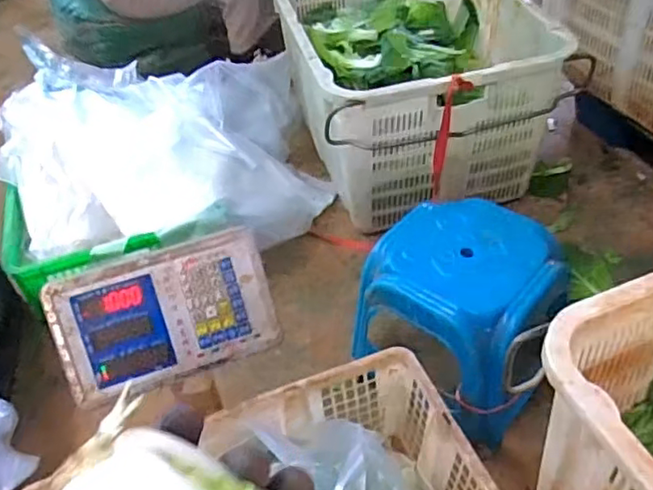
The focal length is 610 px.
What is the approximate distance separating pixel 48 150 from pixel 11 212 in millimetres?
143

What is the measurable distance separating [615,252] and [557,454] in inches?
23.22

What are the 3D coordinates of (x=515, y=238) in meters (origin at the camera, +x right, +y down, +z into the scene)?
(0.277, -0.009, 0.890)

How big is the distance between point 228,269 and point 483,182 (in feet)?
2.276

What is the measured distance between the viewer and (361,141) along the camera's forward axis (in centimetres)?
107.8

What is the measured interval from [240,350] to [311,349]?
1.204 feet

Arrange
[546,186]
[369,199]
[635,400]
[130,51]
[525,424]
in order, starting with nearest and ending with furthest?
[635,400] → [525,424] → [369,199] → [546,186] → [130,51]

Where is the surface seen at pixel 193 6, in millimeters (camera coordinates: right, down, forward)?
(-342, -611, 1567)

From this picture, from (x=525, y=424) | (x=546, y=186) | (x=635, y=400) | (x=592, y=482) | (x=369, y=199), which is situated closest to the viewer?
(x=592, y=482)

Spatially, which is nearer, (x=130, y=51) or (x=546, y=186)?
(x=546, y=186)

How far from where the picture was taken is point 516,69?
1.037 meters

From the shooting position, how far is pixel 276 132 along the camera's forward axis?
1.399 meters

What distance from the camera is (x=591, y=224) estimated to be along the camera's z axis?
1.213m

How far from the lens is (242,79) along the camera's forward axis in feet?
4.351

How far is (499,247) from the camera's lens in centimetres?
88.3

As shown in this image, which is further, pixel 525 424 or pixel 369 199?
pixel 369 199

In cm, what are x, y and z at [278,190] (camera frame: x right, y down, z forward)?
(-10.4, -11.8, 132.8)

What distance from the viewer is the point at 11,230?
1182 mm

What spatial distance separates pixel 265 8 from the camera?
61.77 inches

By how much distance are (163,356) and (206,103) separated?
70.4cm

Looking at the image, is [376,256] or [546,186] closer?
[376,256]

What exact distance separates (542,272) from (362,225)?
1.550ft

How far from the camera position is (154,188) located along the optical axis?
1208 mm
